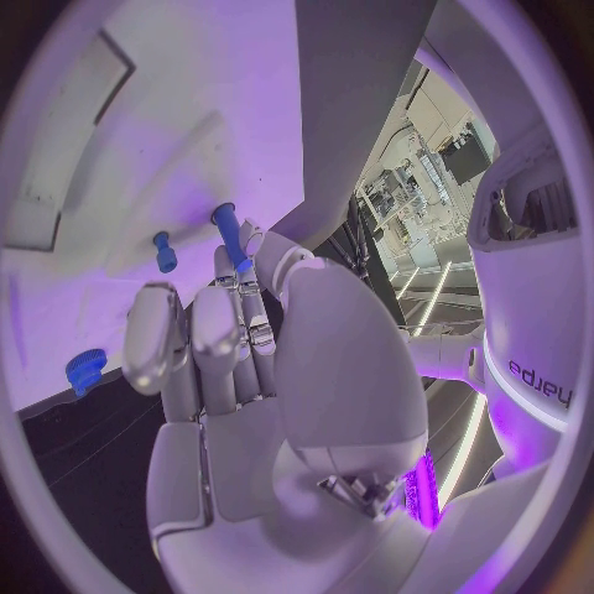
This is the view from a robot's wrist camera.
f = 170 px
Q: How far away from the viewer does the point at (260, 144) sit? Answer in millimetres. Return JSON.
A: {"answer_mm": 94}
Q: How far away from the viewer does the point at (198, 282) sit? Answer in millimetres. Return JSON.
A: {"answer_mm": 199}
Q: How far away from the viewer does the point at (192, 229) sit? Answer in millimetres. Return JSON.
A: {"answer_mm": 112}
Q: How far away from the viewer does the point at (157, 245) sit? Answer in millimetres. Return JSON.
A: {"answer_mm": 88}
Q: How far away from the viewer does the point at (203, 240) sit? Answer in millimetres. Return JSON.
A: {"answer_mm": 135}
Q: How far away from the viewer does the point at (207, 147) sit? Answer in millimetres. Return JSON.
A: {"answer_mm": 71}
